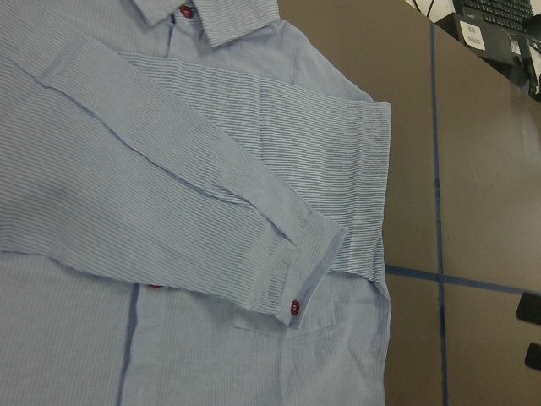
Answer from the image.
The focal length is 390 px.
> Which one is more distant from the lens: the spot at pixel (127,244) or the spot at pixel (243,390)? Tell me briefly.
Probably the spot at pixel (243,390).
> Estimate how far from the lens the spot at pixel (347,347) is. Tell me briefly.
It's about 39.9 centimetres away.
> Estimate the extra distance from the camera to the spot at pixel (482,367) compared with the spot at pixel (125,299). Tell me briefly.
It's 25.3 centimetres farther away.
